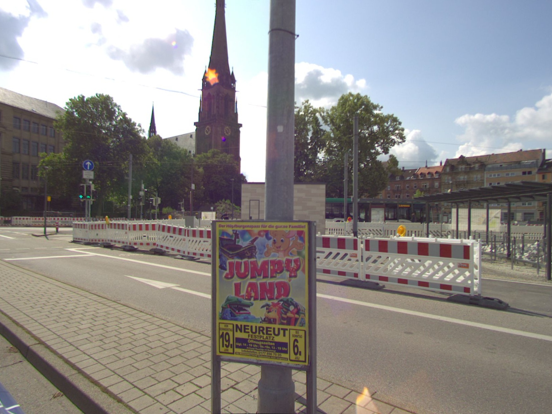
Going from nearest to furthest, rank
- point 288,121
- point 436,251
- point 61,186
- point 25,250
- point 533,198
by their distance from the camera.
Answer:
point 288,121 < point 436,251 < point 533,198 < point 25,250 < point 61,186

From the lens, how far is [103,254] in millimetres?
12827

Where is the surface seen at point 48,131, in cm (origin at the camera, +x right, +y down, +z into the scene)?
(-4492, -1450, 6557)

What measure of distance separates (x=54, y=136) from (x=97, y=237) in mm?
64058

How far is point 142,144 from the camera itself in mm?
56507

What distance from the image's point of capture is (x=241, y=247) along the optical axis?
1503 centimetres

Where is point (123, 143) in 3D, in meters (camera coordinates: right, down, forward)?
(-24.23, -9.89, 53.31)

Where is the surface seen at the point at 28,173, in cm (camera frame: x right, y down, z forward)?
(-4615, -617, 6174)

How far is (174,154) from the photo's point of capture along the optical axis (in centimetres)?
6384

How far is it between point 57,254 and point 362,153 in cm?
4594

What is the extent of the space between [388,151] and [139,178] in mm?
40976

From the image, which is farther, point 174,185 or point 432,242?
point 174,185

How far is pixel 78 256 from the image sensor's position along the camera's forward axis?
11.9 m

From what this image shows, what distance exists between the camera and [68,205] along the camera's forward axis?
220 feet

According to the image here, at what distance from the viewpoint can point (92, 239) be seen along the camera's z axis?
16640 millimetres

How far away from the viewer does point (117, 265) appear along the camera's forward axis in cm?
985

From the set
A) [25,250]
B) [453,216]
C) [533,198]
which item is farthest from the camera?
[453,216]

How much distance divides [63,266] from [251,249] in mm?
7489

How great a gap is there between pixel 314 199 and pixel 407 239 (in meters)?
7.95

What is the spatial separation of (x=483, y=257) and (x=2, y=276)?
30.9ft

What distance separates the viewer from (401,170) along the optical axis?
55.8m

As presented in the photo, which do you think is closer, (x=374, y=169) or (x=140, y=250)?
(x=140, y=250)

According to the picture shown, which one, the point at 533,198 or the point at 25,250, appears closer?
the point at 533,198
